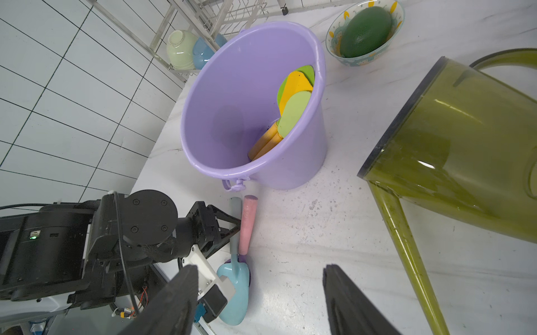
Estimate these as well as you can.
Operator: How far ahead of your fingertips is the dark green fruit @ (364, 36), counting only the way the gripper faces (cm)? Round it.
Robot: I'd say 31 cm.
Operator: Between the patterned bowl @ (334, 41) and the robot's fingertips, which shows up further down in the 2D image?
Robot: The robot's fingertips are further down in the 2D image.
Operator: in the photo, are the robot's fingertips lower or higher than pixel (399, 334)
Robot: In the photo, the robot's fingertips appear higher than pixel (399, 334).
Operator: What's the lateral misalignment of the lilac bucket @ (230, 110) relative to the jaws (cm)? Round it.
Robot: Probably 6 cm to the left.
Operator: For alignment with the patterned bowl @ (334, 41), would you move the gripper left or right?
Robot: I'd say right.
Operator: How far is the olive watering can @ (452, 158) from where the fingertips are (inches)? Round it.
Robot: Around 9 in to the olive watering can @ (452, 158).
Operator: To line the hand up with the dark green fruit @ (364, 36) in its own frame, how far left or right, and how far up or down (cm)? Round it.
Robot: Aligning the claw with the dark green fruit @ (364, 36) in the gripper's own frame takes 17 cm to the right and 13 cm up.
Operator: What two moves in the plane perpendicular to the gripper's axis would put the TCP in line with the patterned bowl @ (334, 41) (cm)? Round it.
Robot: Aligning the claw with the patterned bowl @ (334, 41) in the gripper's frame takes 14 cm to the right and 13 cm up.
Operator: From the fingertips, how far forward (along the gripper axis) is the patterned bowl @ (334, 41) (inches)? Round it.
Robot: I'd say 14 in.
